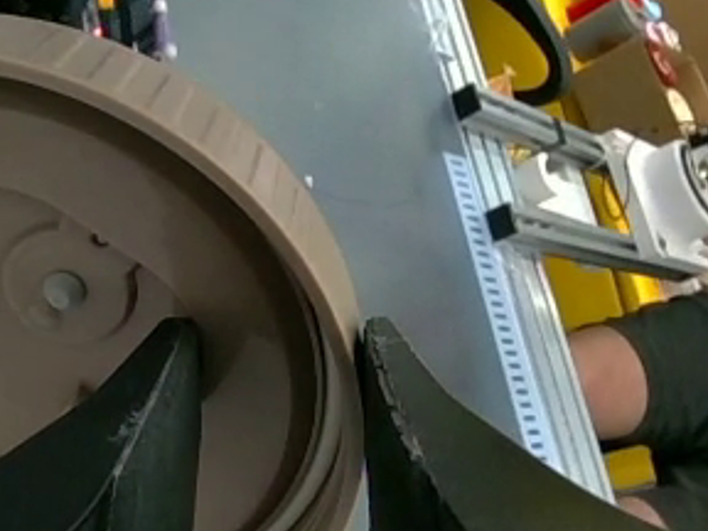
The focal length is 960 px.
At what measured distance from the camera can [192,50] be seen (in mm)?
644

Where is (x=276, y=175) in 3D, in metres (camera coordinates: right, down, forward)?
(-0.011, -0.012, 0.132)

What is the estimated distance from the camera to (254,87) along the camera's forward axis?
2.242 ft

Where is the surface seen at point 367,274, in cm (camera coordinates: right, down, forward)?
(0.8, 0.6, 70.3)

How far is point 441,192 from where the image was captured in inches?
32.68

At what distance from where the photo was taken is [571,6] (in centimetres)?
246.7

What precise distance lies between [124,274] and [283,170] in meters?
0.03

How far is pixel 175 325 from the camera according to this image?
137 millimetres

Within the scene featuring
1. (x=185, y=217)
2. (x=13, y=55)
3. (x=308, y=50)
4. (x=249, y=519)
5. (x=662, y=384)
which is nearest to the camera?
(x=13, y=55)

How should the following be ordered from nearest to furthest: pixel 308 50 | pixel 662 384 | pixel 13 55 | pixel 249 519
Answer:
pixel 13 55 → pixel 249 519 → pixel 308 50 → pixel 662 384

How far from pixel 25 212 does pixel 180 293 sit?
0.087 ft

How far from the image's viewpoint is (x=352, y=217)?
2.351 feet

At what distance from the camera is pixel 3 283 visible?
0.15 m

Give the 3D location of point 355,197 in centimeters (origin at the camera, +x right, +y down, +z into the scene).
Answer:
(-0.1, -5.1, 72.8)

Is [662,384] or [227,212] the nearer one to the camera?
[227,212]

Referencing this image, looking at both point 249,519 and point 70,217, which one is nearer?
point 70,217

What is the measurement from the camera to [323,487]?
15.4cm

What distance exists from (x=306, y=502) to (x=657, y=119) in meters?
2.23

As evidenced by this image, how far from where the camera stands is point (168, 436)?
0.357 ft

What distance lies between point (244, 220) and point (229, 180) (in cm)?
1.6

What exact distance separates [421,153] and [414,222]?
82 mm

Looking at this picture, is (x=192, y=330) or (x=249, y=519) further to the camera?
(x=249, y=519)

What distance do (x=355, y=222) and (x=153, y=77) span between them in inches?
23.34
